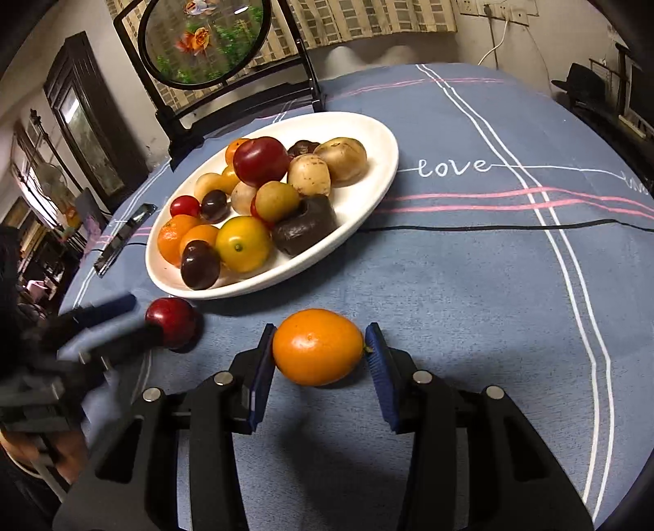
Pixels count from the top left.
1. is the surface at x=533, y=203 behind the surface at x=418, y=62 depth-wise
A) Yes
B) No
B)
